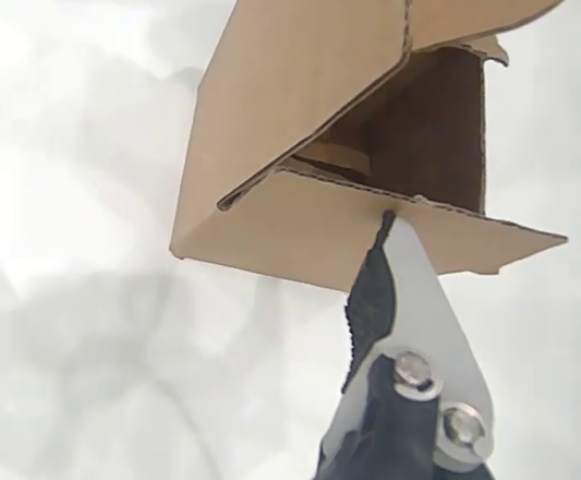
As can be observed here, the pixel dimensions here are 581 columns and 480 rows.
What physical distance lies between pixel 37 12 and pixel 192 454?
199 millimetres

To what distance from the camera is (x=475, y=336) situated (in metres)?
0.256

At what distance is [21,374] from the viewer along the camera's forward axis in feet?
0.600

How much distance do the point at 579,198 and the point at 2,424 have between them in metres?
0.277

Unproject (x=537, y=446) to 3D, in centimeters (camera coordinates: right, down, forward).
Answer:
(9.9, 8.5, 25.7)

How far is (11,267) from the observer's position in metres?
0.188

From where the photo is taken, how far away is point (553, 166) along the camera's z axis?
0.290 meters

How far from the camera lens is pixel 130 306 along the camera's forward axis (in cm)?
20.3

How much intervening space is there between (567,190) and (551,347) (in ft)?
0.247

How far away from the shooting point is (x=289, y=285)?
0.230 meters

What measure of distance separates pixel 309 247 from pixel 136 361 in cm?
8.3

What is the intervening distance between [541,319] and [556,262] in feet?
0.092

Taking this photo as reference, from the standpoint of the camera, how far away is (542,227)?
280mm

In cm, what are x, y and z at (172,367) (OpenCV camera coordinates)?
(-4.5, 5.0, 20.5)

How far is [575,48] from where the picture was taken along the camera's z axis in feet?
1.026

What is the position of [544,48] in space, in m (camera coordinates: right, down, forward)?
(0.127, -0.098, 0.306)

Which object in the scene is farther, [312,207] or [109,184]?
[109,184]

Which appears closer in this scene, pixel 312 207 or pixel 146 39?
pixel 312 207

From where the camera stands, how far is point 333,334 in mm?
232

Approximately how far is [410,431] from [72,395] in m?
0.148
